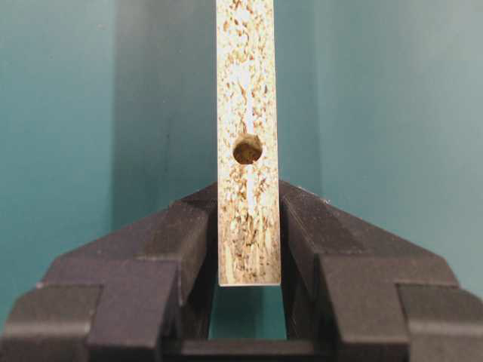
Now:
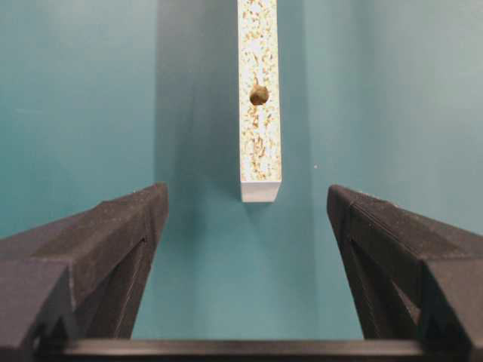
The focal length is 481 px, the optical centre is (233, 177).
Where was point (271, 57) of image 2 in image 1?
[265, 91]
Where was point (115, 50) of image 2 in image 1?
[58, 67]
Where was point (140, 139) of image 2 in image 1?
[92, 189]
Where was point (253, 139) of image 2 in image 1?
[238, 218]
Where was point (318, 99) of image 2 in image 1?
[332, 132]
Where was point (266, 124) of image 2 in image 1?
[257, 194]
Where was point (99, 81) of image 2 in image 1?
[37, 109]
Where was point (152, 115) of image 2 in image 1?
[107, 155]
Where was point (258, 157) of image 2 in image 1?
[245, 247]
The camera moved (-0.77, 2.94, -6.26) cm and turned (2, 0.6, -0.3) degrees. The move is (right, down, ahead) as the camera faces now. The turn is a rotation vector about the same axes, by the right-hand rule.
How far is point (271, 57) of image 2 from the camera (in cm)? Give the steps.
Match in image 1: (265, 91)
Lens distortion: small
With the camera's turn undone = (265, 91) rotated by (-2, -0.6, 0.3) degrees = (260, 108)
Shift in y = 108 - 57 = 51 px
Pixels from centre = 108 - 177 = -69 px
Depth = (focal length × move down - pixels from centre × move ahead) / shift = (481 × 2.94 - (-69) × (-6.26)) / 51 = (1414.14 - 431.94) / 51 = 982.2 / 51 = 19.3 cm
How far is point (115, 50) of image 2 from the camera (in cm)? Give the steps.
Match in image 1: (58, 67)
Lens distortion: small
With the camera's turn undone = (58, 67) rotated by (-2, -0.6, 0.3) degrees = (54, 83)
Shift in x = 54 - 115 = -61 px
Pixels from centre = 54 - 233 = -179 px
Depth = (focal length × move right - pixels from centre × move ahead) / shift = (481 × (-0.77) - (-179) × (-6.26)) / (-61) = (-370.37 - 1120.54) / (-61) = -1490.91 / (-61) = 24.4 cm
